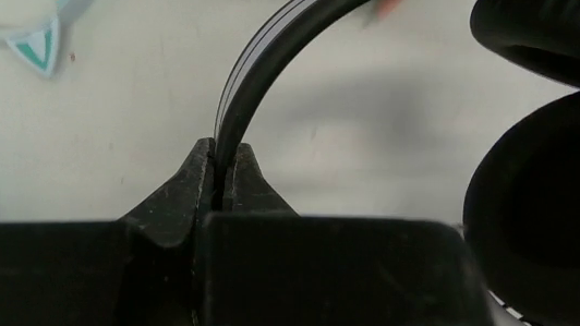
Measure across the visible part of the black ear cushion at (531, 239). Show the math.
Actual span: about 7.8 cm
Edge pixels: (531, 115), (531, 321)
Span in pixels = 321 - 115 = 206 px
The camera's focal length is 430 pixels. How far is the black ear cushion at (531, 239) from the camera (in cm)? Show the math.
Distance from the camera = focal length * actual span / span in pixels = 430 * 7.8 / 206 = 16.3 cm
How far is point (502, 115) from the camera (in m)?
0.30
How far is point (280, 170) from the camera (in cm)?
32.2
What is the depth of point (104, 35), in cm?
35.8
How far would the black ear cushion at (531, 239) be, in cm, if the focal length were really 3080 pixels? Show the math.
Distance from the camera = focal length * actual span / span in pixels = 3080 * 7.8 / 206 = 116.6 cm
